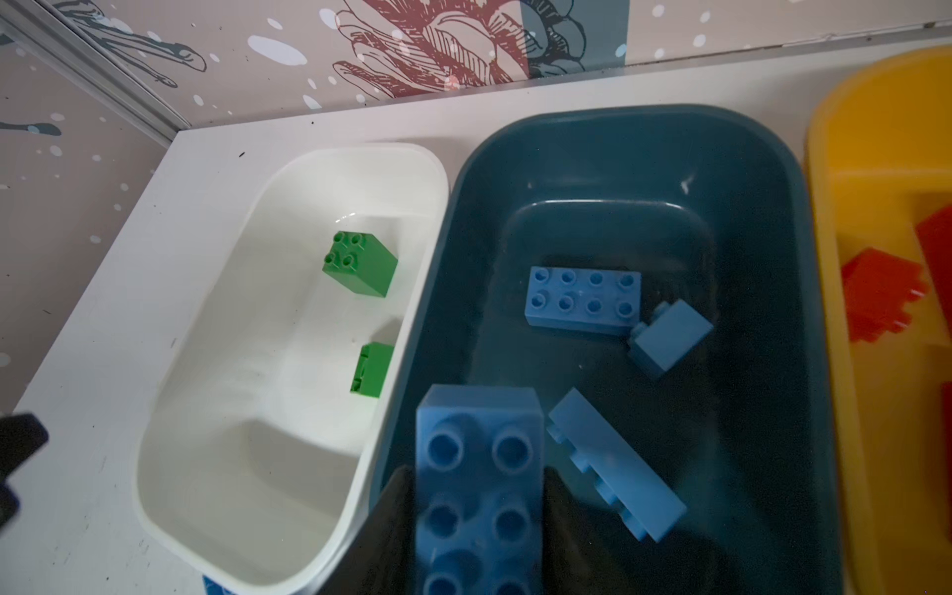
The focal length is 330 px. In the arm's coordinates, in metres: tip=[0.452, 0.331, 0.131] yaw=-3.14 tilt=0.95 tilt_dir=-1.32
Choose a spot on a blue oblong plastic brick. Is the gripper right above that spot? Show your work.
Blue oblong plastic brick: pixel (629, 482)
Where the gripper would land: (471, 483)
Gap right in the image ≈ 0.047 m
Gap up in the image ≈ -0.003 m
Image right, in the arm's axes = (cos(yaw), sin(yaw)) = (cos(-3.14), sin(-3.14)) = (-1.000, -0.002)
Image up, in the arm's axes = (-sin(yaw), cos(yaw)) = (0.002, -1.000)
Move = gap right × image right + gap up × image up = 0.047 × (-1.000, -0.002) + (-0.003) × (0.002, -1.000) = (-0.047, 0.003) m
Goal = tip + move = (0.452, 0.331) + (-0.047, 0.003) = (0.405, 0.334) m
Length of the move = √((-0.047)² + 0.003²) = 0.047 m
Lined up (within 0.02 m)? 0.047 ≥ 0.02, so no
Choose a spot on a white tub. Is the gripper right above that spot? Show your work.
White tub: pixel (259, 447)
Where the gripper would land: (471, 483)
Gap right in the image ≈ -0.203 m
Gap up in the image ≈ 0.015 m
Image right, in the arm's axes = (cos(yaw), sin(yaw)) = (cos(-3.14), sin(-3.14)) = (-1.000, -0.002)
Image up, in the arm's axes = (-sin(yaw), cos(yaw)) = (0.002, -1.000)
Move = gap right × image right + gap up × image up = -0.203 × (-1.000, -0.002) + 0.015 × (0.002, -1.000) = (0.203, -0.015) m
Goal = tip + move = (0.452, 0.331) + (0.203, -0.015) = (0.655, 0.316) m
Length of the move = √(0.203² + (-0.015)²) = 0.204 m
Lined up (within 0.02 m)? 0.204 ≥ 0.02, so no
